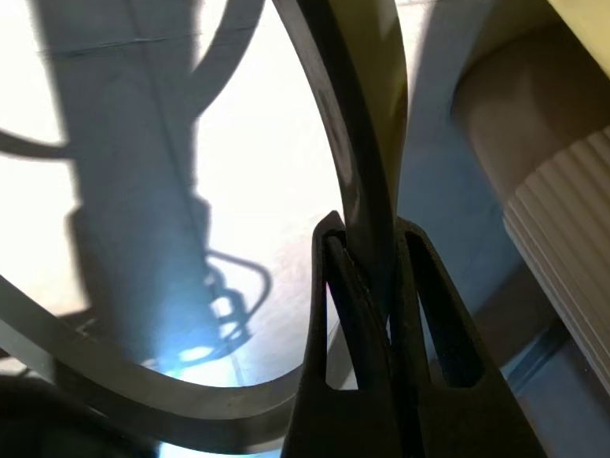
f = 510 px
Input: Estimate the camera's range to point (417, 180).
a) 992 millimetres
b) 452 millimetres
Output: b
Input: Range to point (259, 7)?
a) 55 millimetres
b) 295 millimetres
c) 169 millimetres
d) 96 millimetres
Output: b
Input: Checking: how far is point (108, 9) from my camera right now?
a) 126 millimetres
b) 589 millimetres
c) 273 millimetres
d) 58 millimetres
Output: c
Input: Quick one: depth of point (545, 106)?
a) 314 millimetres
b) 179 millimetres
Output: a
Input: Is it point (567, 100) or point (177, 223) that's farther from the camera?
a) point (177, 223)
b) point (567, 100)
Output: a
Input: What is the depth value of point (422, 120)?
a) 1891 millimetres
b) 865 millimetres
c) 181 millimetres
d) 396 millimetres
Output: d
